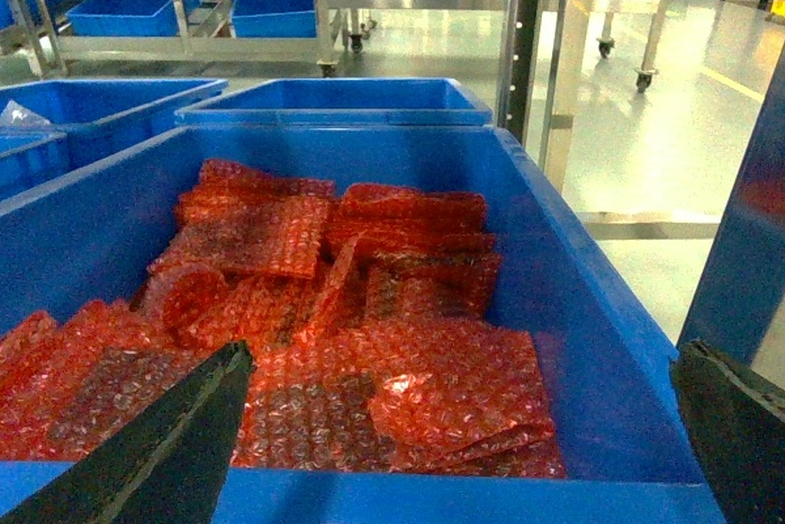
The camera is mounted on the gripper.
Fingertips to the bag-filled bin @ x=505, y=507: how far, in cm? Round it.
5 cm
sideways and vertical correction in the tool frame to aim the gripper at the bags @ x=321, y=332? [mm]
67 mm to the left and 145 mm down
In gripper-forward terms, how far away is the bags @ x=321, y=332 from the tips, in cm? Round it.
18 cm
